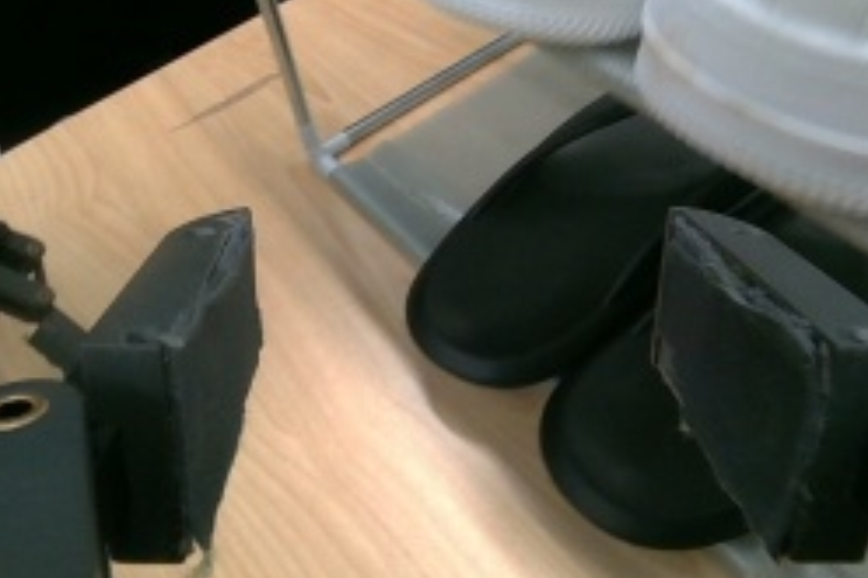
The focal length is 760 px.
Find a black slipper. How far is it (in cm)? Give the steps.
Position in the image: (530, 285)
Edges: (493, 187), (634, 313)
Apparent span = √((634 - 493)² + (313 - 187)²) = 189 px
True span ≈ 9.3 cm
Distance from the camera = focal length · true span / apparent span = 760 · 9.3 / 189 = 37.4 cm
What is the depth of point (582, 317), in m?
0.330
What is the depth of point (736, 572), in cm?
29.2
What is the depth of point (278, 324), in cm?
39.8
